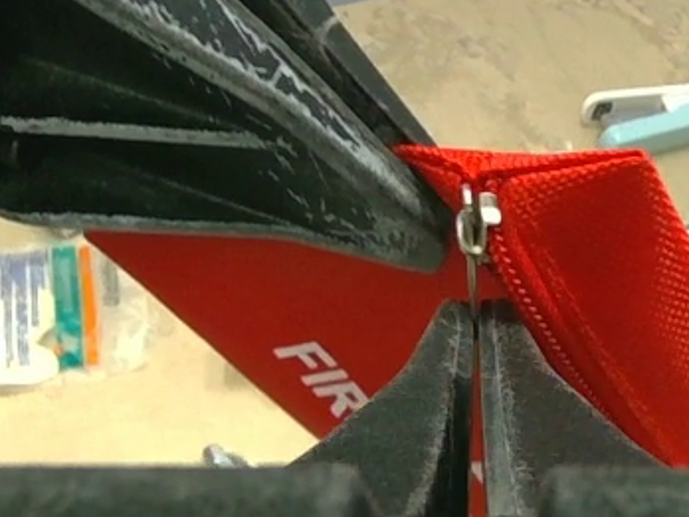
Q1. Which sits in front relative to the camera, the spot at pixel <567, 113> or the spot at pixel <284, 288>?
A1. The spot at pixel <284, 288>

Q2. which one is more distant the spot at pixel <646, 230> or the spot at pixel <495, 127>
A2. The spot at pixel <495, 127>

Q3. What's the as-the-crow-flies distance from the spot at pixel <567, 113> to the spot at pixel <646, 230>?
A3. 54 cm

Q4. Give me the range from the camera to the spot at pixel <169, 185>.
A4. 15 cm

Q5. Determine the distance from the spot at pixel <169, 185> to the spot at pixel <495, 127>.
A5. 50 cm

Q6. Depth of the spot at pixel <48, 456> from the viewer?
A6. 48 cm

